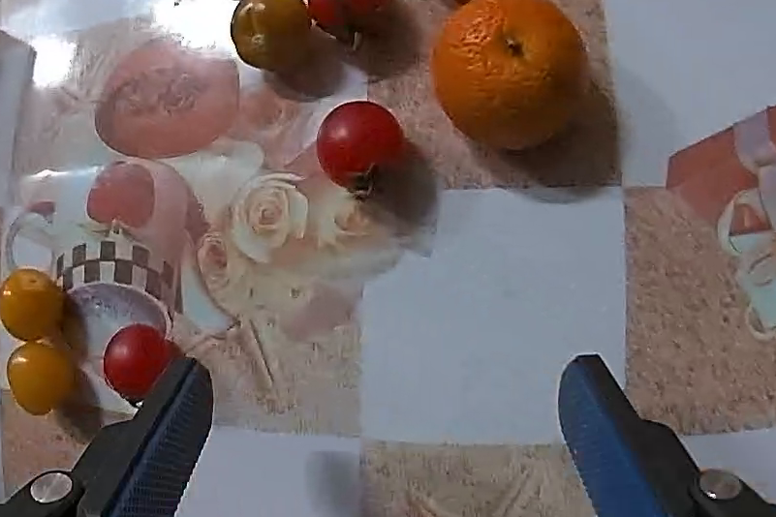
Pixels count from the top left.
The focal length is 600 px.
Operator: Perspective aside, which is smaller, the red tomato located at (358,143) or the large orange located at (511,65)?
1. the large orange
2. the red tomato
Robot: 2
Operator: Would a person carrying the red tomato located at (358,143) over to the large orange located at (511,65) have to move it toward the right or the left side of the photo?
1. left
2. right
Robot: 2
Operator: Determine whether the red tomato located at (358,143) is down or up from the large orange located at (511,65) in the image.
1. up
2. down
Robot: 2
